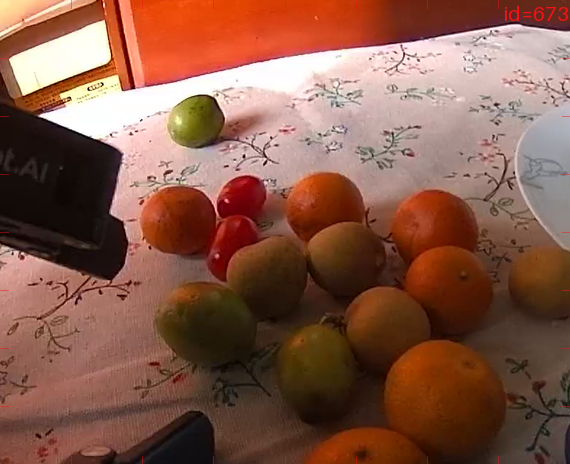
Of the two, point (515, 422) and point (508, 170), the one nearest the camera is point (515, 422).
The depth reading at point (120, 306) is 0.209 m.
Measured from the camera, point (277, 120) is 0.325 m away.
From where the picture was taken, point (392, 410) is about 0.135 m away.
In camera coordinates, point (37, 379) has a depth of 0.182 m.
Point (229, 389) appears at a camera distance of 0.169 m.
